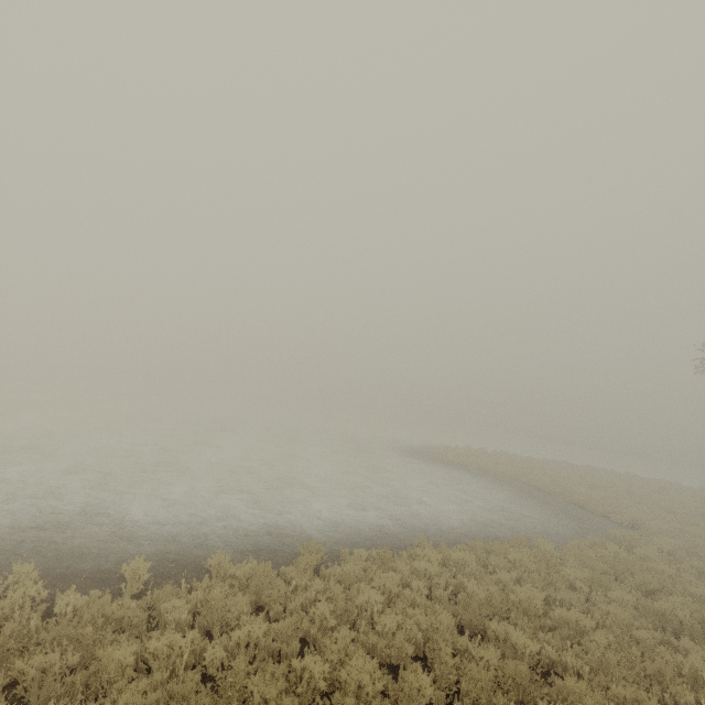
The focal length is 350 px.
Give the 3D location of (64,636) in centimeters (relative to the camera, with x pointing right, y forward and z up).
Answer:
(-399, 488, -393)

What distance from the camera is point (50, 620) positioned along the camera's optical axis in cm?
526

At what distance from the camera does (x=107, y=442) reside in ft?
56.2

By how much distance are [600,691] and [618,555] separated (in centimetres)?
761

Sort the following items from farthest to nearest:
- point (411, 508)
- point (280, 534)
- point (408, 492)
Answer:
1. point (408, 492)
2. point (411, 508)
3. point (280, 534)

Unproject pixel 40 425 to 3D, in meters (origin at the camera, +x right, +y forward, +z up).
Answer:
(-16.22, 18.31, -3.81)

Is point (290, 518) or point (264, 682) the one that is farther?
point (290, 518)

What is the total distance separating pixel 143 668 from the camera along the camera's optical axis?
493cm

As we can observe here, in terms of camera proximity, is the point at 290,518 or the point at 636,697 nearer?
the point at 636,697

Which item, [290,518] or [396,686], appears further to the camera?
[290,518]

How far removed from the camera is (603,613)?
26.9 ft

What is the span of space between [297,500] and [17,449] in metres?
11.4

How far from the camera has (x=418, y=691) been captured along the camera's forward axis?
198 inches

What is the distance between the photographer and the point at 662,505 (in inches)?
882

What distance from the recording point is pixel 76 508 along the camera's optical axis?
9.76 meters

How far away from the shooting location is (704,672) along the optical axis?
246 inches

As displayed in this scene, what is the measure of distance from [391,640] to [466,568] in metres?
3.63

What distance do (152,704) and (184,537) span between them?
207 inches

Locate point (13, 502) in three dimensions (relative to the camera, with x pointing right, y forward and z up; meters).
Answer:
(-9.13, 9.50, -4.05)

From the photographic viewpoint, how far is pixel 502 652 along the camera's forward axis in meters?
5.91

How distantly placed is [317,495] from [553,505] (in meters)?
13.2

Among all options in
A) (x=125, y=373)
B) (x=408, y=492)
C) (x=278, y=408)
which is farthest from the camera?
(x=125, y=373)

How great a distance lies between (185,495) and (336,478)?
24.1 feet
